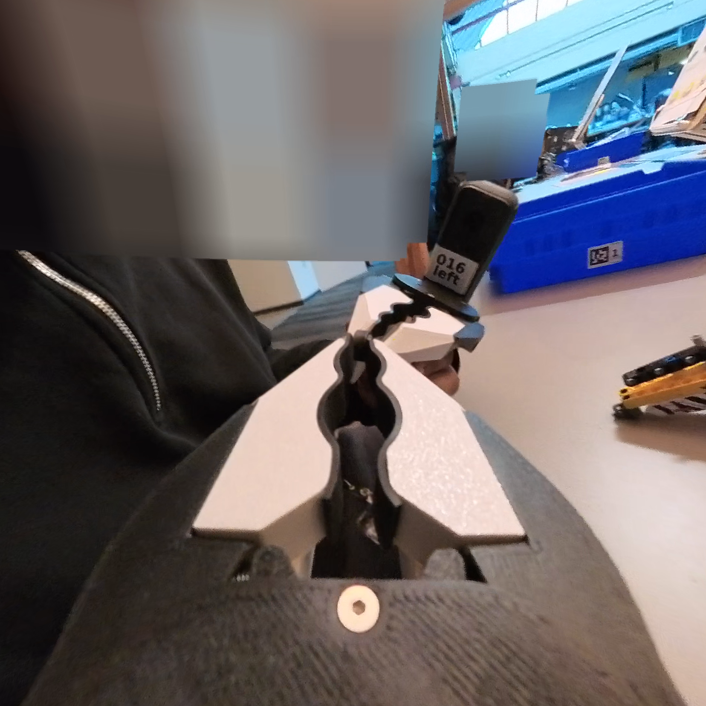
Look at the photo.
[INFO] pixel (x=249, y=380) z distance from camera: 29cm
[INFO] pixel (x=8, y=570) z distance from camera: 13cm
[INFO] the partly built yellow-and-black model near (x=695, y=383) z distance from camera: 20cm
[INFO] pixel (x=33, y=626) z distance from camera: 13cm
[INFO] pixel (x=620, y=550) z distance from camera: 16cm
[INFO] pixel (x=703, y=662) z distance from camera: 12cm
